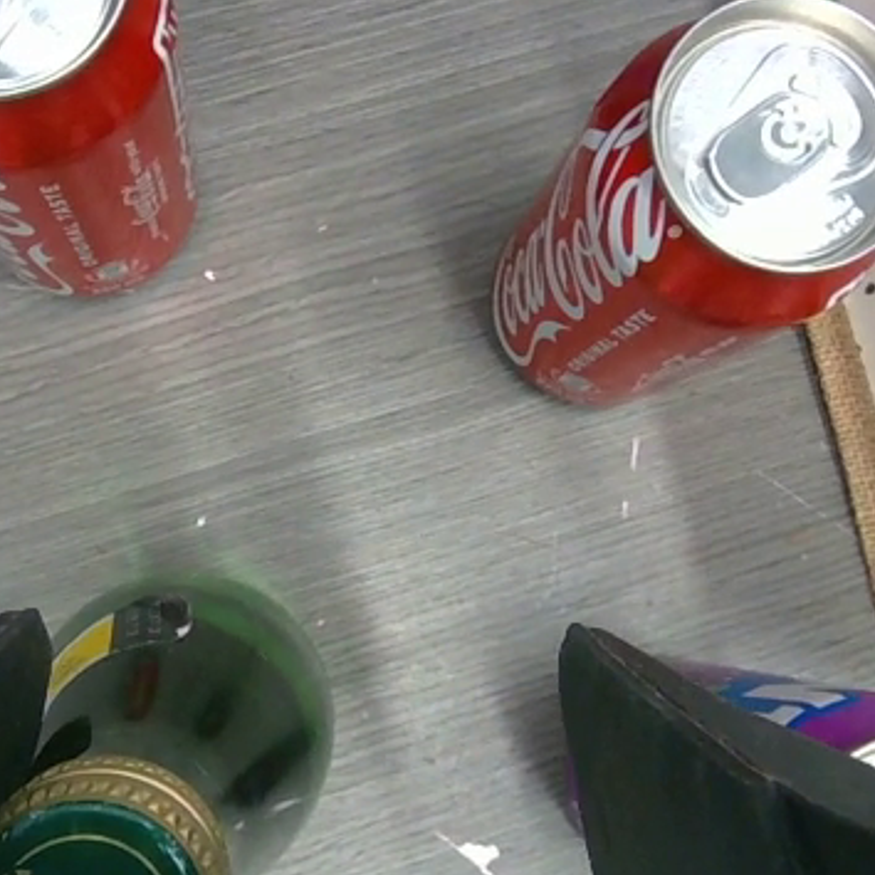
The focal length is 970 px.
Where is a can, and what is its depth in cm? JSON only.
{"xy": [747, 166], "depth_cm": 17.9}
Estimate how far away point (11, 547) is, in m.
0.280
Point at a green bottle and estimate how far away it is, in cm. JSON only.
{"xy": [186, 722], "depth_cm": 13.9}
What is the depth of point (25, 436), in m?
0.282
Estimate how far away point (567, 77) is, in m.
0.297
